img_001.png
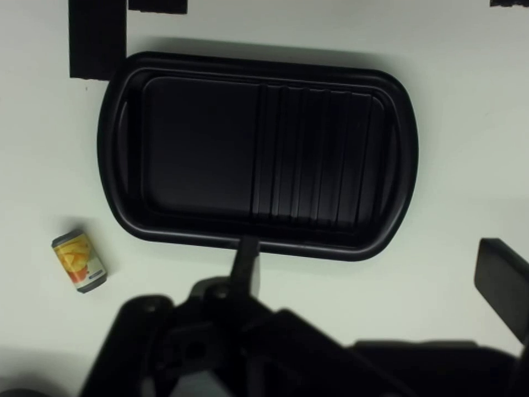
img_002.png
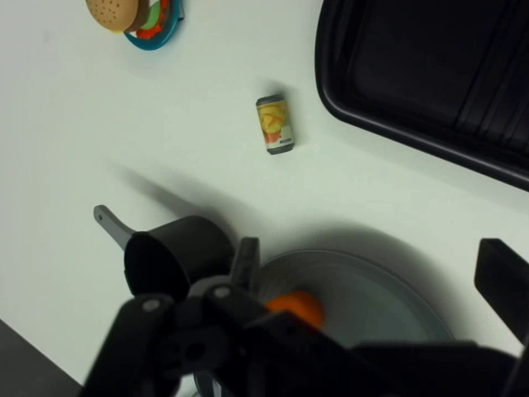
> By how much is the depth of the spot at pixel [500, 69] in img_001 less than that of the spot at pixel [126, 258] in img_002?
0.15 meters
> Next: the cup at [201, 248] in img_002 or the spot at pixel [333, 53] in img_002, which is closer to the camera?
the spot at pixel [333, 53] in img_002
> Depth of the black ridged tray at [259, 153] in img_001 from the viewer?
0.34 meters
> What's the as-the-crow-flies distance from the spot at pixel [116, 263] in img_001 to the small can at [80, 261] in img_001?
0.03 meters
